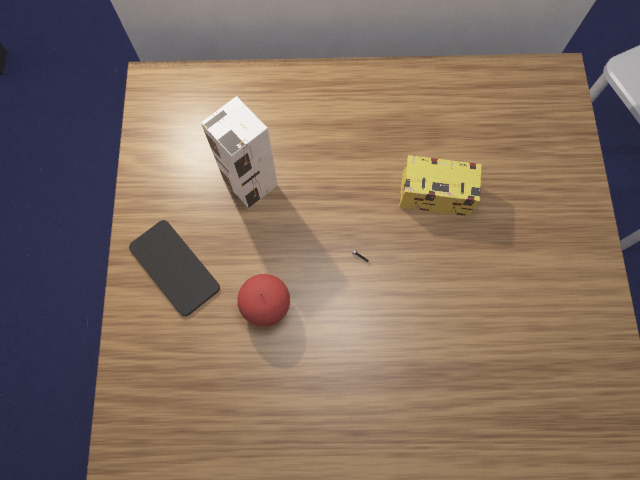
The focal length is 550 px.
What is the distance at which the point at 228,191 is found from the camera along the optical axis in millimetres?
959

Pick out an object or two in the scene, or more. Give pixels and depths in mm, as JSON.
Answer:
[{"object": "phone", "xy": [174, 268], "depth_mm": 907}]

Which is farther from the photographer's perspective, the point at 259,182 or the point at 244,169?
the point at 259,182

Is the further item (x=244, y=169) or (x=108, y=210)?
(x=108, y=210)

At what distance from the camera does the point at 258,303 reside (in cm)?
82.2

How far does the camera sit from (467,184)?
888mm

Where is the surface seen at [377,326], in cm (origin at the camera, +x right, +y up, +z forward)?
(9.2, -13.9, 88.6)

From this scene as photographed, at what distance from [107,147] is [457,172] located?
1329 millimetres

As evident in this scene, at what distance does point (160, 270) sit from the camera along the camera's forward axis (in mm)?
906

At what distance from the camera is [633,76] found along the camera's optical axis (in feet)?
4.52

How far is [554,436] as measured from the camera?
833mm

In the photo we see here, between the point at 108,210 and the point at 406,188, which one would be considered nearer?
the point at 406,188

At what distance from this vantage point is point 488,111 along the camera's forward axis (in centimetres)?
100.9

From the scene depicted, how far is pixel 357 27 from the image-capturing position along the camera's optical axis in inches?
42.06

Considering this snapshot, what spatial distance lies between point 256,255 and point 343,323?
18.4 cm

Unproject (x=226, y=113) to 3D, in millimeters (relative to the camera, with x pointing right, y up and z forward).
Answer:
(-132, 179, 782)

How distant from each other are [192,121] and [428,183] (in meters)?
0.44

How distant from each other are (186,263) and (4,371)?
1038 mm
